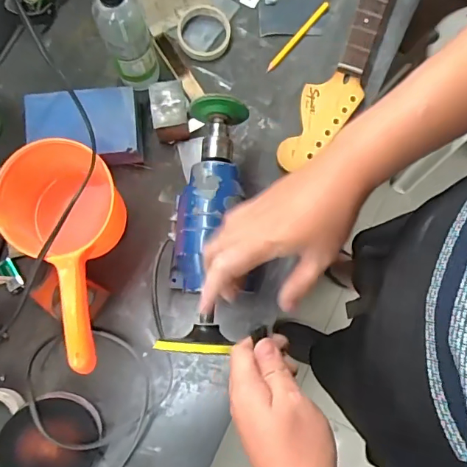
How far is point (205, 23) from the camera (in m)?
0.71
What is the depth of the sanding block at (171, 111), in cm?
67.5
